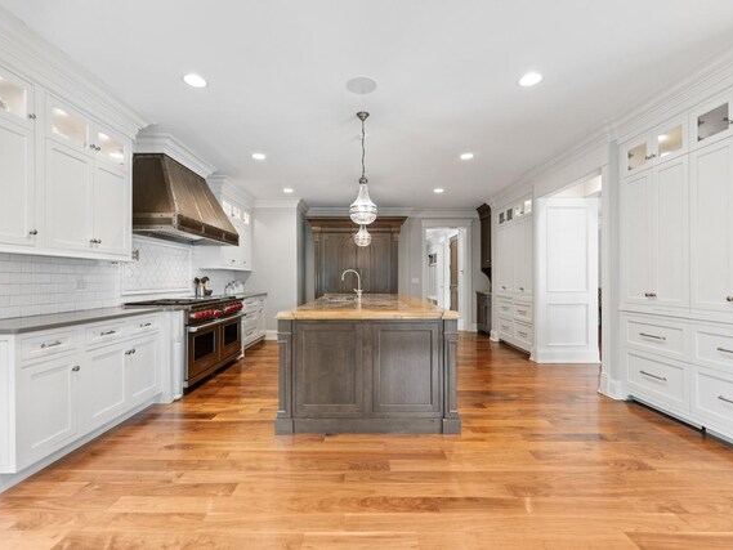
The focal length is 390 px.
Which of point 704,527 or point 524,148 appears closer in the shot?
point 704,527

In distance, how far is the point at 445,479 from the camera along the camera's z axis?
219 cm

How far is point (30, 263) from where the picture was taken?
2701 mm

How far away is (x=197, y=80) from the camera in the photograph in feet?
9.41

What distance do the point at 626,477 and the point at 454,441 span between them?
99cm

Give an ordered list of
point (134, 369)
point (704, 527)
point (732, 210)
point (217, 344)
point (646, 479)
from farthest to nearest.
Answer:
1. point (217, 344)
2. point (134, 369)
3. point (732, 210)
4. point (646, 479)
5. point (704, 527)

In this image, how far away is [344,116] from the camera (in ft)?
11.5

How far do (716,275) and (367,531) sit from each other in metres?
2.83

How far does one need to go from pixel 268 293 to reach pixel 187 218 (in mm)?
3451

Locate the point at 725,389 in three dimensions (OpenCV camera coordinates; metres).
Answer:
(2.41, 0.77, 2.65)

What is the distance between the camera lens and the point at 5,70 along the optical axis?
2250mm

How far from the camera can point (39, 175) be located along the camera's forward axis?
2.46m

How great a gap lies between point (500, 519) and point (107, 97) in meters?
3.91

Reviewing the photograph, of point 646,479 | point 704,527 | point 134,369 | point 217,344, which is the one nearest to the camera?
point 704,527

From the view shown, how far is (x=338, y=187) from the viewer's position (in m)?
6.27

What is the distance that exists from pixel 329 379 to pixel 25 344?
1.81 m

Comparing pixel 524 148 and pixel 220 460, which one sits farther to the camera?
pixel 524 148

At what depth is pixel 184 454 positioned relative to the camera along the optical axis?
249 cm

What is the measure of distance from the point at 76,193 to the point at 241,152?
2033 millimetres

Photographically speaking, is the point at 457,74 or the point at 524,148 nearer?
the point at 457,74

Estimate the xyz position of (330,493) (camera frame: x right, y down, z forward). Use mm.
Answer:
(-192, 1156, 2042)

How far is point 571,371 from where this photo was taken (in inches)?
189

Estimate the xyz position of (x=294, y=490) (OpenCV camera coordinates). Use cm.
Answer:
(-39, 116, 208)
